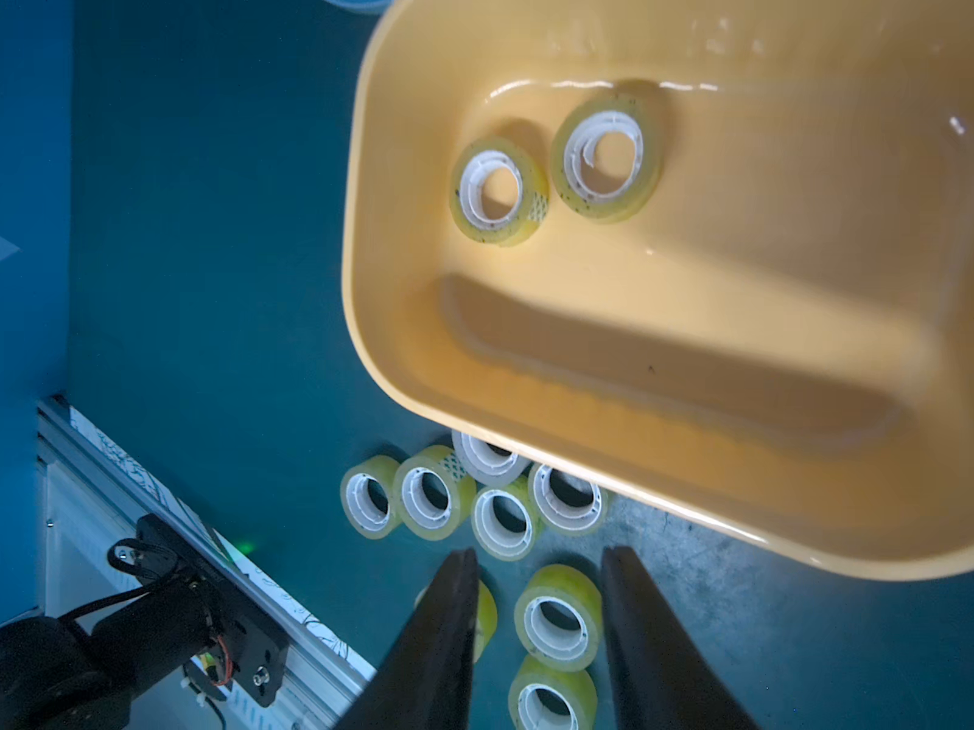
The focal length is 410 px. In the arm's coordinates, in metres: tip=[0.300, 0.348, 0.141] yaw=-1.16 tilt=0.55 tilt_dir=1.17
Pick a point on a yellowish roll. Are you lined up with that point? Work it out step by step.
Yellowish roll: at (491, 156)
Where the gripper would land: (592, 492)
Error right in the picture: about -0.060 m
Error up in the picture: about 0.131 m
Picture right, in the arm's axes = (cos(yaw), sin(yaw)) = (cos(-1.16), sin(-1.16)) = (0.399, -0.917)
Picture up, in the arm's axes = (-sin(yaw), cos(yaw)) = (0.917, 0.399)
Move = error right * picture right + error up * picture up = -0.060 * (0.399, -0.917) + 0.131 * (0.917, 0.399) = (0.096, 0.107) m
Target = tip + move = (0.300, 0.348) + (0.096, 0.107) = (0.396, 0.455) m
Distance to move = sqrt(0.096^2 + 0.107^2) = 0.144 m
Lined up (within 0.02 m)? 0.144 >= 0.02, so no
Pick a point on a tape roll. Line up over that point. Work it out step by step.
Tape roll: at (560, 591)
Where the gripper would land: (592, 492)
Error right in the picture: about -0.031 m
Error up in the picture: about -0.078 m
Picture right, in the arm's axes = (cos(yaw), sin(yaw)) = (cos(-1.16), sin(-1.16)) = (0.399, -0.917)
Picture up, in the arm's axes = (-sin(yaw), cos(yaw)) = (0.917, 0.399)
Move = error right * picture right + error up * picture up = -0.031 * (0.399, -0.917) + (-0.078) * (0.917, 0.399) = (-0.084, -0.003) m
Target = tip + move = (0.300, 0.348) + (-0.084, -0.003) = (0.216, 0.345) m
Distance to move = sqrt((-0.084)^2 + (-0.003)^2) = 0.084 m
Lined up before the move (within 0.02 m)? 0.084 >= 0.02, so no
